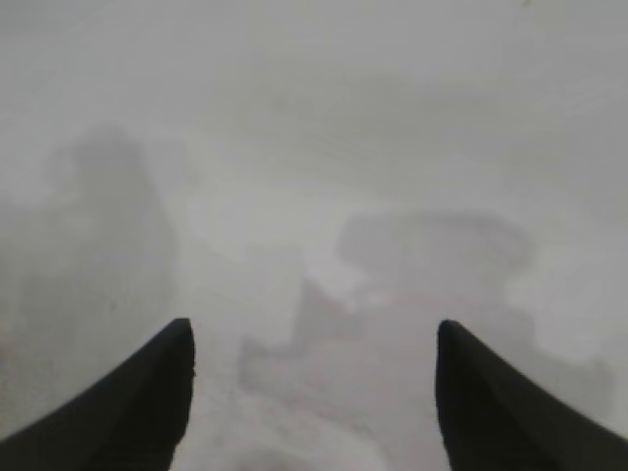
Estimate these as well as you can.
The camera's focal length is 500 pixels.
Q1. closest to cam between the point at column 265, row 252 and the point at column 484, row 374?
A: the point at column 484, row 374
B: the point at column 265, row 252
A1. A

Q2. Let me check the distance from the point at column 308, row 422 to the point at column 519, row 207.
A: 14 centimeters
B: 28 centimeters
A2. A

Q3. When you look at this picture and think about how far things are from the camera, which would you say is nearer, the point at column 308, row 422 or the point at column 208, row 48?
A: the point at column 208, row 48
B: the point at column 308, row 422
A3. B

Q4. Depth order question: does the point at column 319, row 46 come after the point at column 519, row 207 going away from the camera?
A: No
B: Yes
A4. B

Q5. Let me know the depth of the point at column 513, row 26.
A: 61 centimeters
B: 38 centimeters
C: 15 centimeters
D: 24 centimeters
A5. D

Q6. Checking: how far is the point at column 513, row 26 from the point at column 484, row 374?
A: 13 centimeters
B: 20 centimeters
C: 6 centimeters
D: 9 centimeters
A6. B

